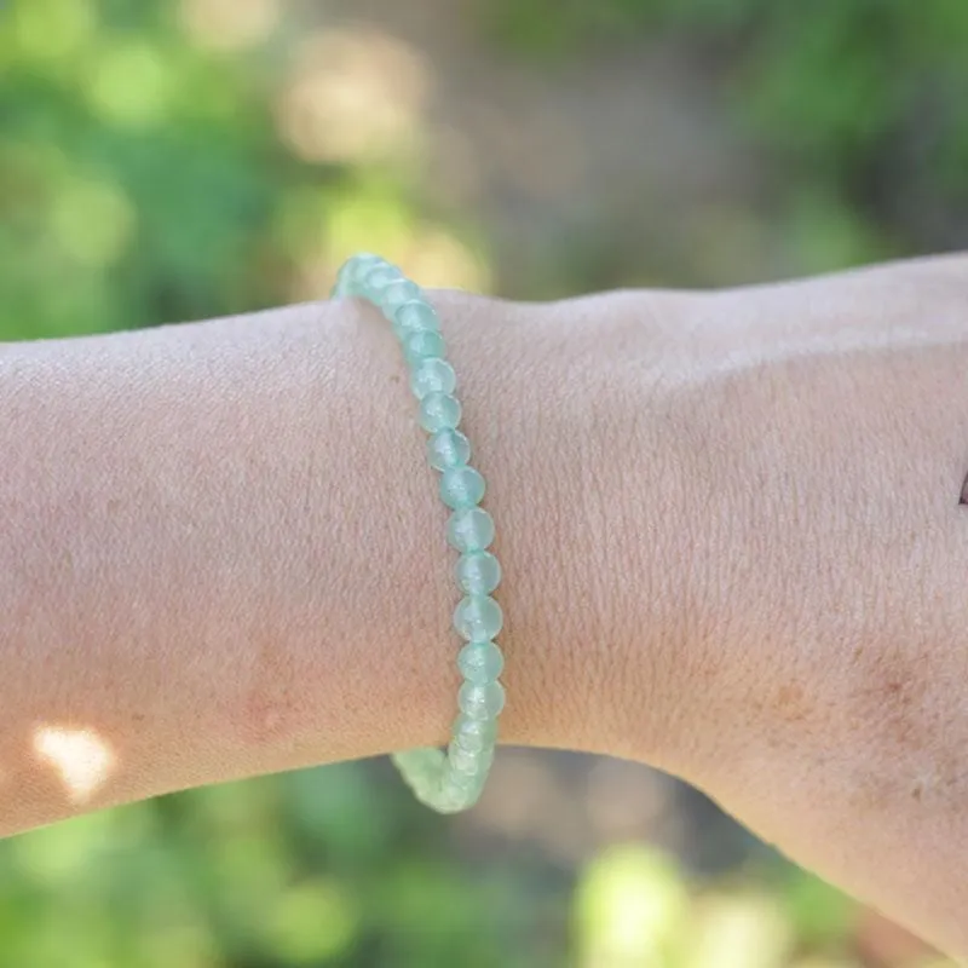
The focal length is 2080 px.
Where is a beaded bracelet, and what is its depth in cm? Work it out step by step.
Pixel: (464, 534)
Edge pixels: (396, 268), (478, 795)
Span in pixels = sqrt((478 - 396)**2 + (795 - 268)**2) = 533 px
True span ~ 6.2 cm
Depth = focal length * true span / span in pixels = 2080 * 6.2 / 533 = 24.2 cm
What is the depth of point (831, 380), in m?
0.26
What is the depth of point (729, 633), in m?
0.24
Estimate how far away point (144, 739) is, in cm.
22.9
